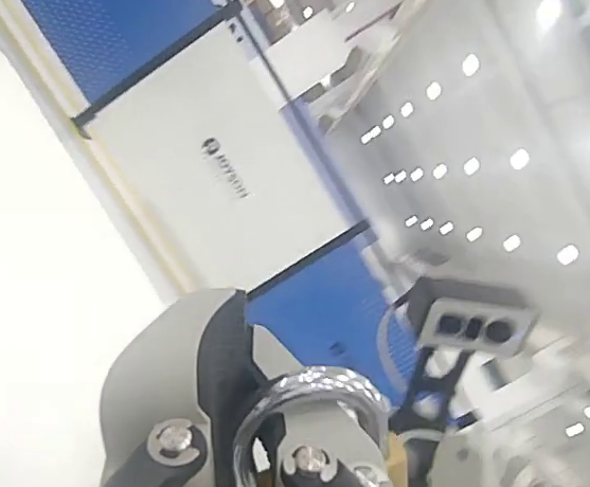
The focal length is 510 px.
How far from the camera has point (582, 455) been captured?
576.6 cm

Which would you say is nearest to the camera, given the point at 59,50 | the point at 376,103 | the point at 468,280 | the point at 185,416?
the point at 185,416

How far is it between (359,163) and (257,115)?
4.523 metres

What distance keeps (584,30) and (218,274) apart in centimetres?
381.5

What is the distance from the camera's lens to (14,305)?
367mm

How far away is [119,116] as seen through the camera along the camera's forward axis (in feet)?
10.286

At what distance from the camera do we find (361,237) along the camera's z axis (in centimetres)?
331.0

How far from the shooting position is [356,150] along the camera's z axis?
7477mm

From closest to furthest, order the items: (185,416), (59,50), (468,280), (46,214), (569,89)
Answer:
(185,416) → (468,280) → (46,214) → (59,50) → (569,89)

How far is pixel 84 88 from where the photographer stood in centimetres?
311.3

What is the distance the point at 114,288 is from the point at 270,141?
2.673 meters

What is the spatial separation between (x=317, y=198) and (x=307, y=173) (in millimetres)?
164

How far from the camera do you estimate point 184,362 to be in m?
0.098

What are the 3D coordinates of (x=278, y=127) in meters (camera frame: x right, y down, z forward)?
(-0.104, -0.679, 3.164)

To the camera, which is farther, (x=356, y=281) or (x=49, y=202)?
(x=356, y=281)

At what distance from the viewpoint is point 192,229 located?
3.250 m

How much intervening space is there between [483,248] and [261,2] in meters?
4.343

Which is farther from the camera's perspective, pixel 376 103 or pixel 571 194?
pixel 376 103

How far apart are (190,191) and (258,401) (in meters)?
3.179

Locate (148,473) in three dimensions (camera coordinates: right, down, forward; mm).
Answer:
(-24, 37, 77)

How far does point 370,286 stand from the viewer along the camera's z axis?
3294 millimetres

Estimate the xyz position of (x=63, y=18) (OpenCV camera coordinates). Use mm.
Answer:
(-1350, -1306, 3059)

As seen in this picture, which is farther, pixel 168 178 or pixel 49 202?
pixel 168 178
